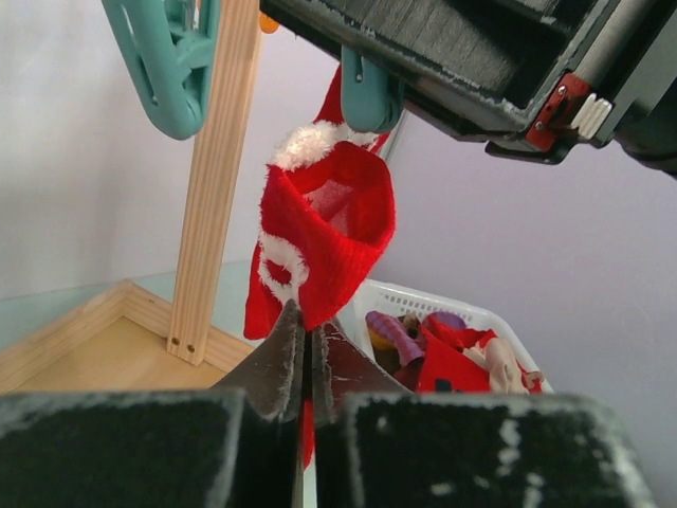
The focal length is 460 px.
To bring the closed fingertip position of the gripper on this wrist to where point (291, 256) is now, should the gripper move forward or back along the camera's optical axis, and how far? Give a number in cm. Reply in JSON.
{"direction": "back", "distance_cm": 2.9}

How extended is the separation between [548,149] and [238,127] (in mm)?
354

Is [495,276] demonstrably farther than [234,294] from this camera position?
Yes

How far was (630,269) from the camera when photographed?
674 millimetres

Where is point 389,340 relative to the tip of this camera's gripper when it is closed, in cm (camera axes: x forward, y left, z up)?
(40.6, -7.1, -8.6)

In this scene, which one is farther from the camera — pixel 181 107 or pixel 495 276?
pixel 495 276

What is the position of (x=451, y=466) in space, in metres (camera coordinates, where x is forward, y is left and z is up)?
(0.031, -0.008, -0.015)

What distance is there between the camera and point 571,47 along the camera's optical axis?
0.108 meters

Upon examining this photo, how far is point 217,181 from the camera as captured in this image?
1.496 feet

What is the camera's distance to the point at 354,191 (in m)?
0.140

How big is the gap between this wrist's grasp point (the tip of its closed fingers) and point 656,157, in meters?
0.121

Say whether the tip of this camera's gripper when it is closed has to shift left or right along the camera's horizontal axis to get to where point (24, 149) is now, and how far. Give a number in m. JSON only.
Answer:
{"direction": "left", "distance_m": 0.330}

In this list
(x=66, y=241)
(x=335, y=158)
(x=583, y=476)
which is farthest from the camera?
(x=66, y=241)

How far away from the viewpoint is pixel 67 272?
1.922ft

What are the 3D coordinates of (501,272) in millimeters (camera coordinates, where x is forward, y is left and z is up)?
(797, -280, -32)

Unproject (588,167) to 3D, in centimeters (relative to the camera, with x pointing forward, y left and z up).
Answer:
(69.4, -37.2, 12.9)

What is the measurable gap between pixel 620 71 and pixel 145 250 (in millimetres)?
648

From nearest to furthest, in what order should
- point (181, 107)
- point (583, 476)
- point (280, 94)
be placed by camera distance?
point (583, 476), point (181, 107), point (280, 94)

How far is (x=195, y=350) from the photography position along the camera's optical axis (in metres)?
0.550

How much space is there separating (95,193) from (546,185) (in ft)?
2.160

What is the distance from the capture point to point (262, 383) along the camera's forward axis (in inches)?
3.21

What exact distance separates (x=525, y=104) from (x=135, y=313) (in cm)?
57.1

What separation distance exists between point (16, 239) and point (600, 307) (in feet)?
2.644

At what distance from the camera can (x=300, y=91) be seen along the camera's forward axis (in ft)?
2.299

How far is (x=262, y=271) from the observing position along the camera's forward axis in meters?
0.130

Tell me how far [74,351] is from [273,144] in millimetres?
412

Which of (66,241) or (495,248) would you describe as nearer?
(66,241)
